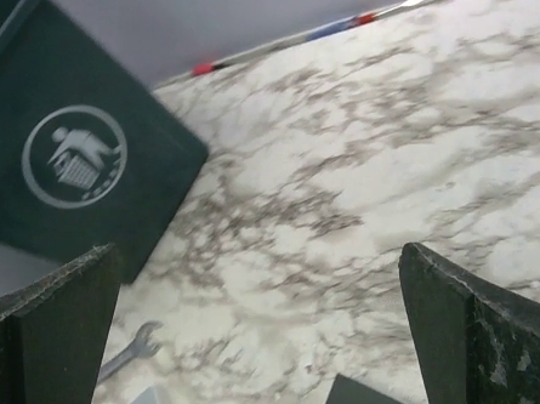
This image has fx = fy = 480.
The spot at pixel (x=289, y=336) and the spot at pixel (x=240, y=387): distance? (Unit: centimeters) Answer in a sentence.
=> A straight line from the spot at pixel (x=289, y=336) to the spot at pixel (x=240, y=387) would be 8.1 centimeters long.
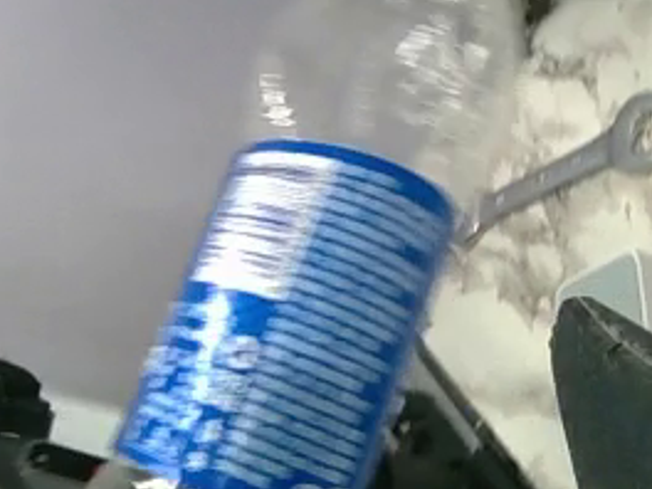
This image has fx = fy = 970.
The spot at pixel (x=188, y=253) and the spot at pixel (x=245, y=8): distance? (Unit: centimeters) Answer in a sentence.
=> A straight line from the spot at pixel (x=188, y=253) to the spot at pixel (x=245, y=8) would be 21.2 centimeters long.
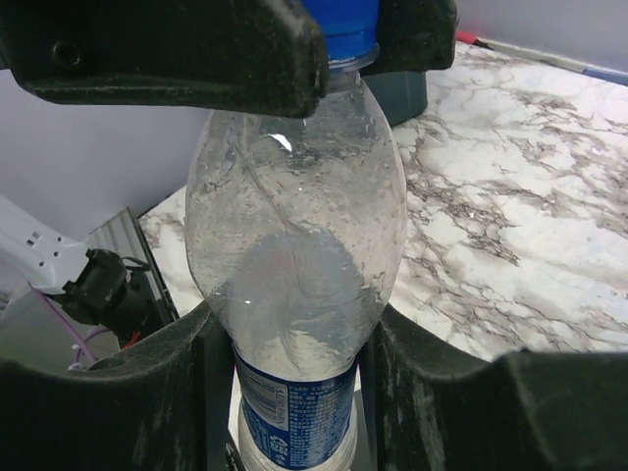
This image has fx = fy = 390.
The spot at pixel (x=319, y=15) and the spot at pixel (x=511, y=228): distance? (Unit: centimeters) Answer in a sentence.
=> A straight line from the spot at pixel (x=319, y=15) to the spot at pixel (x=511, y=228) would be 46.5 centimeters long.
